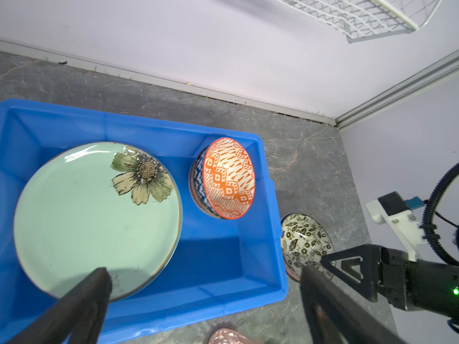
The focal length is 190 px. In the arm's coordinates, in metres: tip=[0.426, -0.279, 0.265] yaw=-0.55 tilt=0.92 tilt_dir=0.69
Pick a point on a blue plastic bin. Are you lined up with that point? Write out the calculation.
Blue plastic bin: pixel (223, 275)
Going straight down, the gripper lands at: (142, 263)
Gap right in the picture ≈ 0.148 m
Gap up in the picture ≈ -0.023 m
Picture right, in the arm's axes = (cos(yaw), sin(yaw)) = (cos(-0.55), sin(-0.55)) = (0.853, -0.523)
Picture up, in the arm's axes = (-sin(yaw), cos(yaw)) = (0.523, 0.853)
Move = gap right × picture right + gap up × picture up = 0.148 × (0.853, -0.523) + (-0.023) × (0.523, 0.853) = (0.114, -0.097) m
Goal = tip + move = (0.426, -0.279) + (0.114, -0.097) = (0.540, -0.376) m
Distance to move = √(0.114² + (-0.097)²) = 0.150 m
Lined up (within 0.02 m)? 0.150 ≥ 0.02, so no
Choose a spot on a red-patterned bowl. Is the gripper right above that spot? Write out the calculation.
Red-patterned bowl: pixel (221, 178)
Going straight down, the gripper lands at: (142, 263)
Gap right in the picture ≈ 0.124 m
Gap up in the picture ≈ 0.129 m
Picture right, in the arm's axes = (cos(yaw), sin(yaw)) = (cos(-0.55), sin(-0.55)) = (0.853, -0.523)
Picture up, in the arm's axes = (-sin(yaw), cos(yaw)) = (0.523, 0.853)
Move = gap right × picture right + gap up × picture up = 0.124 × (0.853, -0.523) + 0.129 × (0.523, 0.853) = (0.173, 0.045) m
Goal = tip + move = (0.426, -0.279) + (0.173, 0.045) = (0.599, -0.234) m
Distance to move = √(0.173² + 0.045²) = 0.179 m
Lined up (within 0.02 m)? 0.179 ≥ 0.02, so no
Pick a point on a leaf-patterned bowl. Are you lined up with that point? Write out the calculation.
Leaf-patterned bowl: pixel (305, 241)
Going straight down, the gripper lands at: (142, 263)
Gap right in the picture ≈ 0.323 m
Gap up in the picture ≈ 0.030 m
Picture right, in the arm's axes = (cos(yaw), sin(yaw)) = (cos(-0.55), sin(-0.55)) = (0.853, -0.523)
Picture up, in the arm's axes = (-sin(yaw), cos(yaw)) = (0.523, 0.853)
Move = gap right × picture right + gap up × picture up = 0.323 × (0.853, -0.523) + 0.030 × (0.523, 0.853) = (0.291, -0.143) m
Goal = tip + move = (0.426, -0.279) + (0.291, -0.143) = (0.717, -0.422) m
Distance to move = √(0.291² + (-0.143)²) = 0.324 m
Lined up (within 0.02 m)? 0.324 ≥ 0.02, so no
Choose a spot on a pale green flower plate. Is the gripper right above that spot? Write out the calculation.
Pale green flower plate: pixel (99, 214)
Going straight down, the gripper lands at: (142, 263)
Gap right in the picture ≈ -0.064 m
Gap up in the picture ≈ 0.060 m
Picture right, in the arm's axes = (cos(yaw), sin(yaw)) = (cos(-0.55), sin(-0.55)) = (0.853, -0.523)
Picture up, in the arm's axes = (-sin(yaw), cos(yaw)) = (0.523, 0.853)
Move = gap right × picture right + gap up × picture up = -0.064 × (0.853, -0.523) + 0.060 × (0.523, 0.853) = (-0.023, 0.085) m
Goal = tip + move = (0.426, -0.279) + (-0.023, 0.085) = (0.403, -0.194) m
Distance to move = √((-0.023)² + 0.085²) = 0.088 m
Lined up (within 0.02 m)? 0.088 ≥ 0.02, so no
